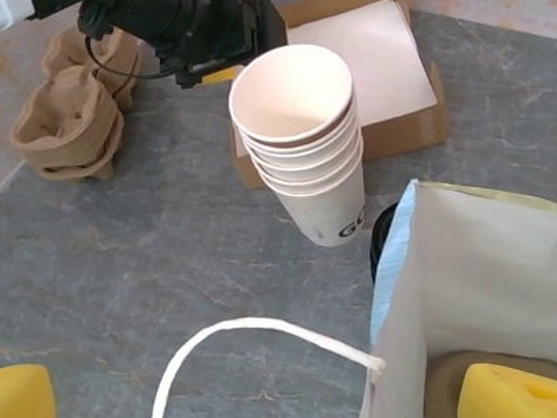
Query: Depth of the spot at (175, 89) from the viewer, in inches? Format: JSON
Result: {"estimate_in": 27.1}
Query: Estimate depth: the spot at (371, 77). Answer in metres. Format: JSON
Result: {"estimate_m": 0.573}
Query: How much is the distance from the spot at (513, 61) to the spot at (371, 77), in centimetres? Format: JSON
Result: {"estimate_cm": 14.7}
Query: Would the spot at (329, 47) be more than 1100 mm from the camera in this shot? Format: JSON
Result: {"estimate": false}
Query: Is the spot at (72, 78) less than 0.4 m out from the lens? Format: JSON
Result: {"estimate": false}
